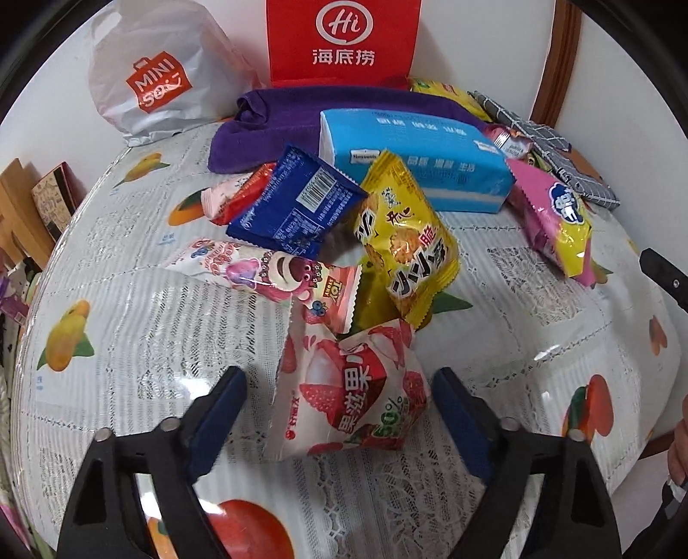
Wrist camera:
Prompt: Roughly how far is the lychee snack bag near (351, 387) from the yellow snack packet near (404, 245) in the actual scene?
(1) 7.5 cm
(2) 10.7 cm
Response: 1

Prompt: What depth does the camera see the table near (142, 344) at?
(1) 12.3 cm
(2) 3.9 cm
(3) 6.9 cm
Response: 1

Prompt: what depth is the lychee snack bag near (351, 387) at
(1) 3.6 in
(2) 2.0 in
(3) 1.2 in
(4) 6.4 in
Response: 1

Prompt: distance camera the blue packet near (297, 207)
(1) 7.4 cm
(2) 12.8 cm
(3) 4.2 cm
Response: 2

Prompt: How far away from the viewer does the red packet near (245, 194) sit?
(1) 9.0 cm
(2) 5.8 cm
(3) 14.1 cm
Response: 3

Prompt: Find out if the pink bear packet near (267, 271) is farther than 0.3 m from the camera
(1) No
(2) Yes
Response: 1

